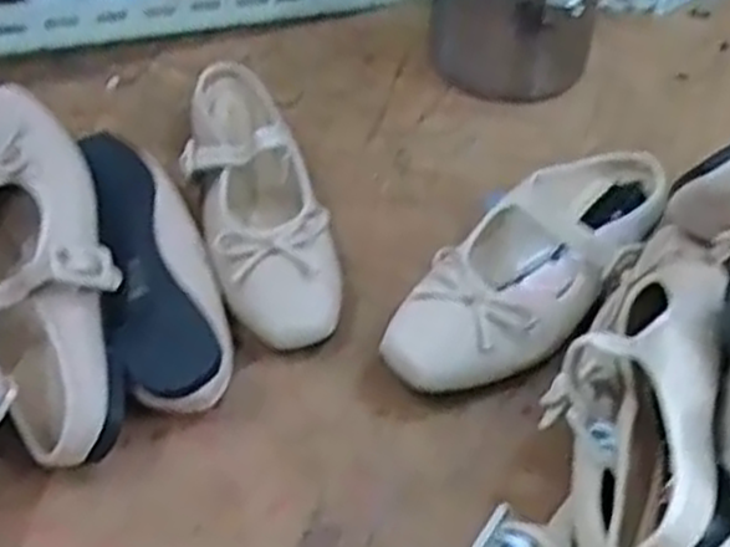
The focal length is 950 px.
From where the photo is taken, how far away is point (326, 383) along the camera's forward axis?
1.903ft

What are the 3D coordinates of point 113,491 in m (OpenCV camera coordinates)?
(-0.139, 0.121, 0.531)

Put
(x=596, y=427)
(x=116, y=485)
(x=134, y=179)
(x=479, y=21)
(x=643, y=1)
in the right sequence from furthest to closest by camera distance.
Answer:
(x=643, y=1) → (x=479, y=21) → (x=134, y=179) → (x=116, y=485) → (x=596, y=427)

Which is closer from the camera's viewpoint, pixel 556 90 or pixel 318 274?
pixel 318 274

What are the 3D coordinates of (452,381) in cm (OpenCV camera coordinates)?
(5.1, 6.3, 55.0)

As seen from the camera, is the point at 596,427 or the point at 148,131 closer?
the point at 596,427

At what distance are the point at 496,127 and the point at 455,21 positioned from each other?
0.289 ft

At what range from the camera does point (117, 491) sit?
532 millimetres

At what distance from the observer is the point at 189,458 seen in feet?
1.780

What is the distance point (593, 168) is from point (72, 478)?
1.288ft

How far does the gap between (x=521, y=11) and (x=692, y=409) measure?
0.405 m

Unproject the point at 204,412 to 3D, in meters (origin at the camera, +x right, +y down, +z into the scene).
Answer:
(-0.093, 0.081, 0.556)

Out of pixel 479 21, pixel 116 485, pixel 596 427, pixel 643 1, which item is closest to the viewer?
pixel 596 427

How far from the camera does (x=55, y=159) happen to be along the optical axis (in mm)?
564

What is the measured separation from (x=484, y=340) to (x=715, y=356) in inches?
5.37

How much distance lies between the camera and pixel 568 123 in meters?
0.738

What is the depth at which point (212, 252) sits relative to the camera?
614mm

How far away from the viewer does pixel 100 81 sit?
2.493 feet

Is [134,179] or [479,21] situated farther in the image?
[479,21]

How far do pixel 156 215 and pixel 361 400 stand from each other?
0.576 ft

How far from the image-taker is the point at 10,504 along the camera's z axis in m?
0.521

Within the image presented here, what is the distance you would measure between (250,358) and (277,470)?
0.310 ft

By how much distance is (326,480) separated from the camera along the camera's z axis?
0.530m
